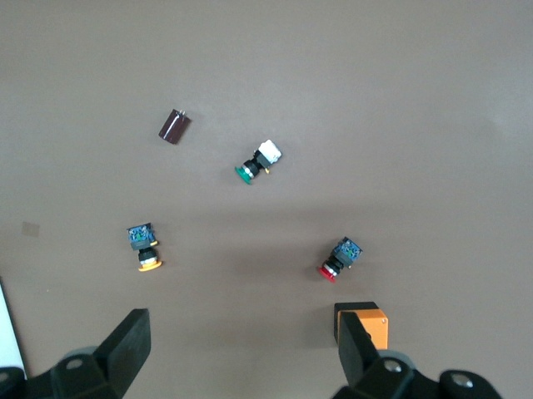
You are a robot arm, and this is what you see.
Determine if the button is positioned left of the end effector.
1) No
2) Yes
2
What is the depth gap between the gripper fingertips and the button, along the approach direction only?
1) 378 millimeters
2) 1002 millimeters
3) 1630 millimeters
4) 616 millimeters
1
